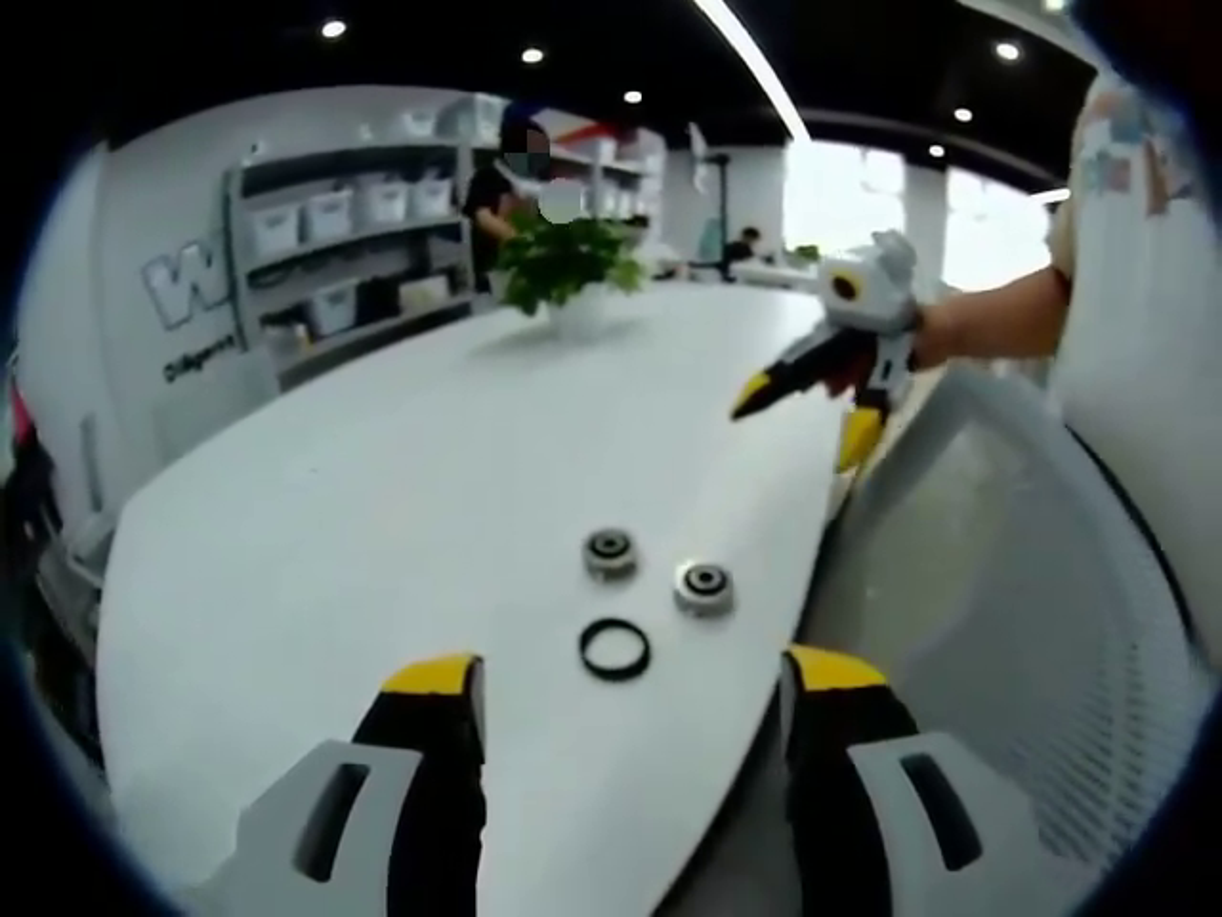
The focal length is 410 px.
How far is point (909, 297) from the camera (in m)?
0.239
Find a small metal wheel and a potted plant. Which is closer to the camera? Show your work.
Small metal wheel: pixel (701, 583), depth ≈ 26.4 cm
Potted plant: pixel (562, 268), depth ≈ 77.4 cm
Comparison: 26.4 < 77.4
Answer: small metal wheel
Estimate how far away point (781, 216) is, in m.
3.944
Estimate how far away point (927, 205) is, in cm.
299.4
